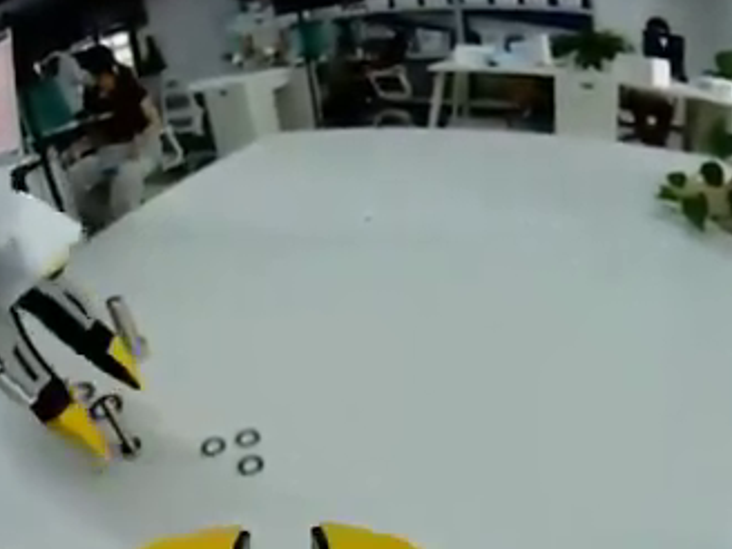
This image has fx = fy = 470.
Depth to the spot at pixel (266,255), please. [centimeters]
60.4
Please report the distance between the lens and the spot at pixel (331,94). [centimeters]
420.0
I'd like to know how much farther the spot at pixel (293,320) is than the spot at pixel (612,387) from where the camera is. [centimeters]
11.7
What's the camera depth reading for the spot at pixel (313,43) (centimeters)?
373.6
